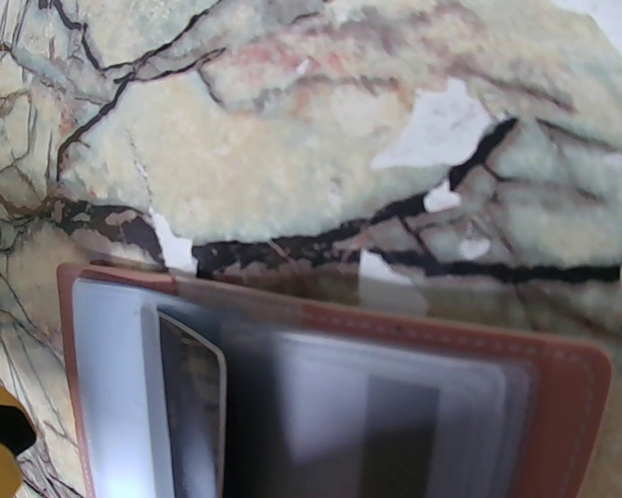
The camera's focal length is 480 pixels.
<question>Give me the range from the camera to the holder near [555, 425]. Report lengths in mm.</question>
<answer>I'd estimate 68mm.</answer>
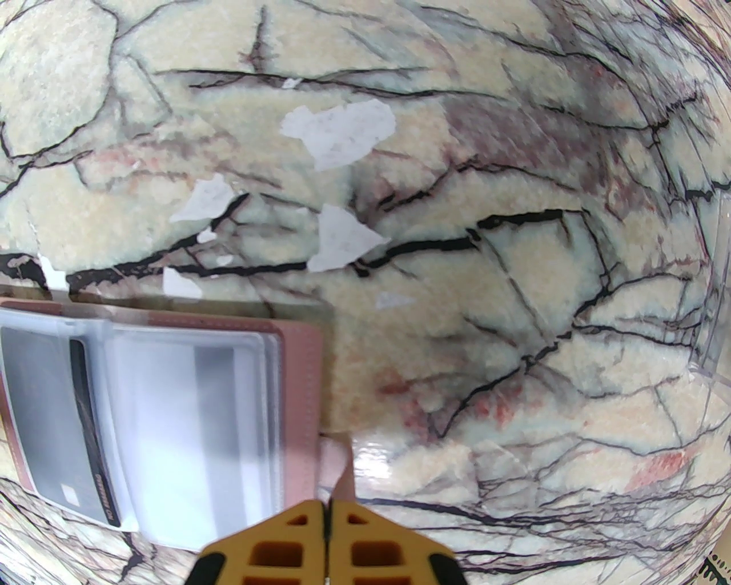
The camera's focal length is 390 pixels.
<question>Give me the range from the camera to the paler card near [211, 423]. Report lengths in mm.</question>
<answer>I'd estimate 123mm.</answer>
